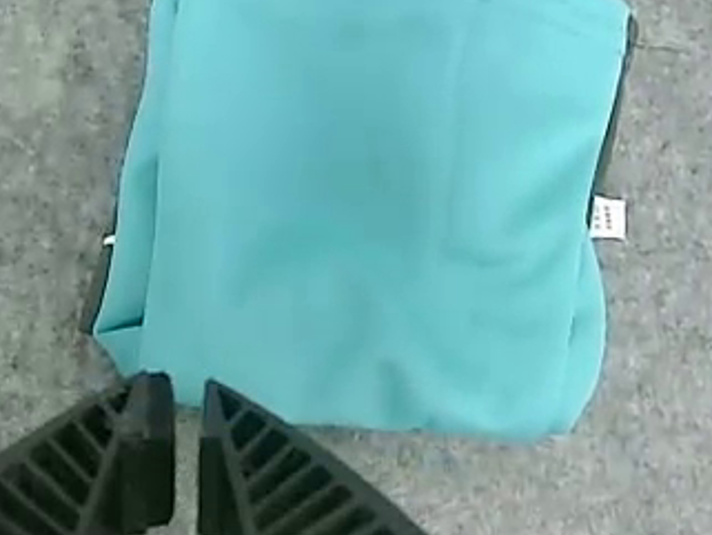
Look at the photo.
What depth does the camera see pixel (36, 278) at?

29.5 centimetres.

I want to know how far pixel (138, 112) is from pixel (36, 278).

5.9 centimetres.

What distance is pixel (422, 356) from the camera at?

30.5 centimetres.

